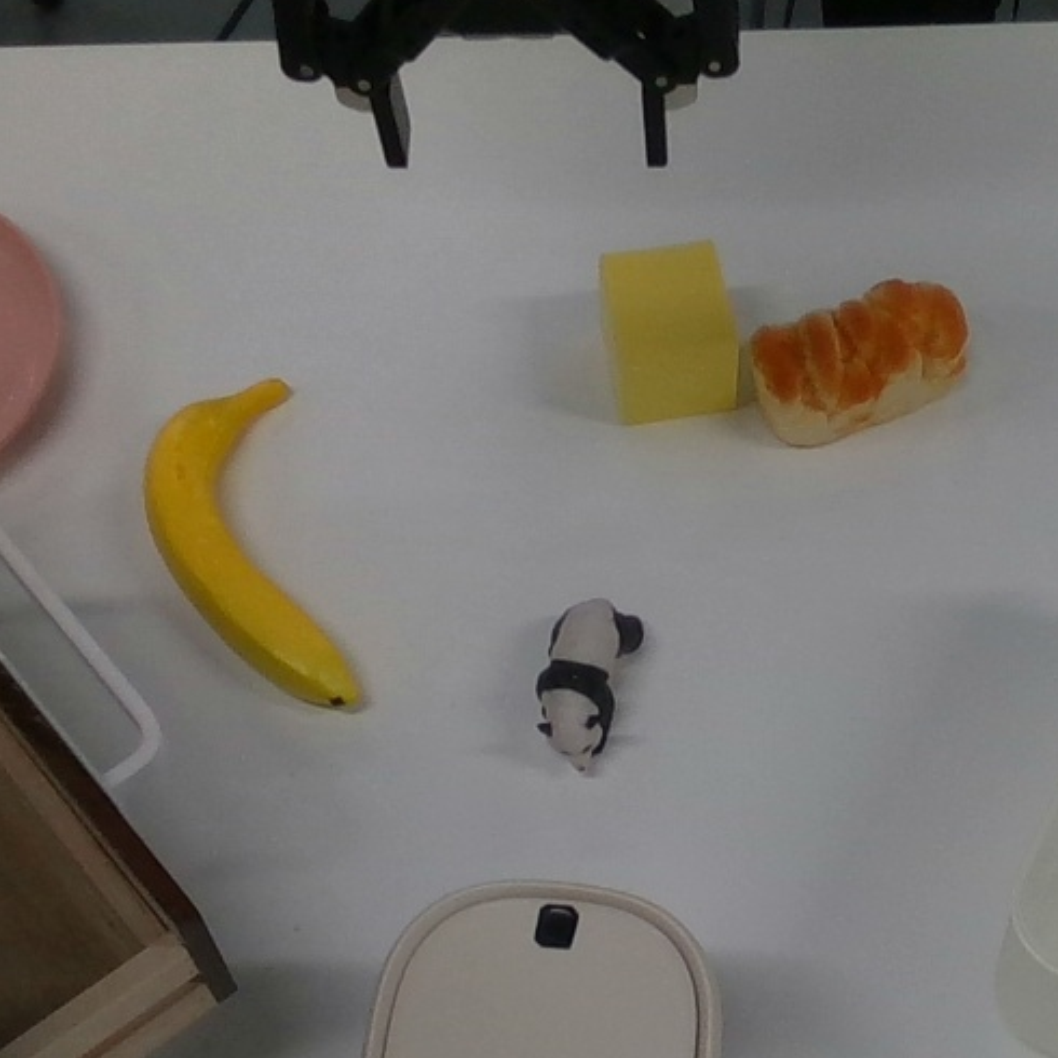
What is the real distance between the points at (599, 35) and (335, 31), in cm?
9.4
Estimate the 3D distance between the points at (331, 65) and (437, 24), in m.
0.050
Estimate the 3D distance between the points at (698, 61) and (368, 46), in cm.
11.0
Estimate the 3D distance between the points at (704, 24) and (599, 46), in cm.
3.5
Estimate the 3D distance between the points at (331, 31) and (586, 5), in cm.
9.4
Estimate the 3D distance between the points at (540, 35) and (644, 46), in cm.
3.4
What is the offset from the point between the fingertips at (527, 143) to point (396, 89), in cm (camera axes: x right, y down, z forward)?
-4.4, -1.3, -1.9
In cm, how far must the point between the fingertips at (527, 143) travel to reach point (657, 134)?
5.2
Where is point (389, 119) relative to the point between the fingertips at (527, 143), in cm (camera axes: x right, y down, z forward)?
-4.5, 0.0, -2.5
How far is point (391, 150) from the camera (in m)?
0.683
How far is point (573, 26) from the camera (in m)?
0.622
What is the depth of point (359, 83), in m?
0.651
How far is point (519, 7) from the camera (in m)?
0.622
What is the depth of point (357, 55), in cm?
64.4
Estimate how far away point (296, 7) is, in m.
0.622
